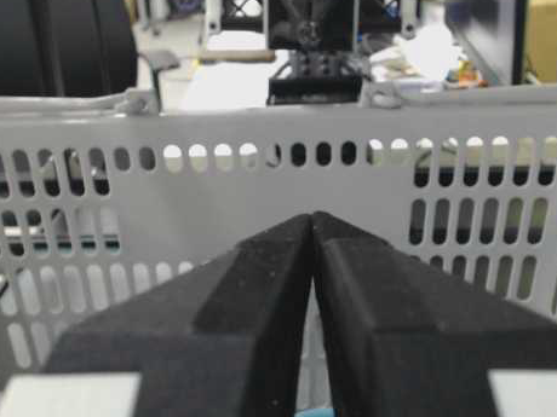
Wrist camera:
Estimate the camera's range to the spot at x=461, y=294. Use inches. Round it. 4 in
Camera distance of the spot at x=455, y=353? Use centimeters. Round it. 8 cm
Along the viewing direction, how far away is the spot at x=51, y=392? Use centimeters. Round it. 8 cm
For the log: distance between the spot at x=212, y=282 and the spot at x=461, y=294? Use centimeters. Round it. 3 cm
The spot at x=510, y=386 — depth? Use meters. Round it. 0.08 m
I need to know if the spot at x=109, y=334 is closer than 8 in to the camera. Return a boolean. true
